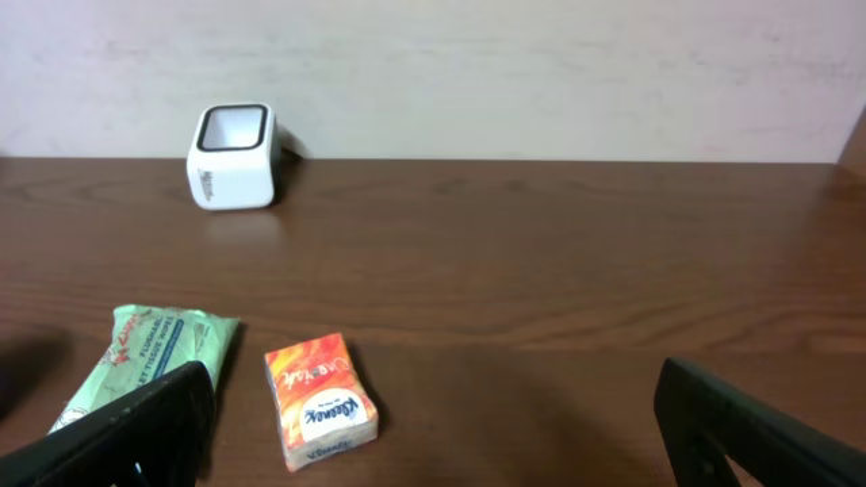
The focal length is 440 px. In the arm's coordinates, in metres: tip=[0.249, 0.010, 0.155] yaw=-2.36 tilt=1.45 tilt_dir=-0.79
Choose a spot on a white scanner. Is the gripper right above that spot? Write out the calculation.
White scanner: at (233, 160)
Spot straight below the gripper: below the image
Offset right in the image ≈ -0.206 m
Offset up in the image ≈ 0.367 m
Image right, in the arm's axes = (cos(yaw), sin(yaw)) = (cos(-2.36), sin(-2.36)) = (-0.710, -0.704)
Image up, in the arm's axes = (-sin(yaw), cos(yaw)) = (0.704, -0.710)
Move = offset right * image right + offset up * image up = -0.206 * (-0.710, -0.704) + 0.367 * (0.704, -0.710) = (0.405, -0.116) m
Goal = tip + move = (0.249, 0.010) + (0.405, -0.116) = (0.654, -0.106) m
Length of the move = sqrt(0.405^2 + (-0.116)^2) = 0.421 m
Lined up (within 0.02 m)? 0.421 >= 0.02, so no
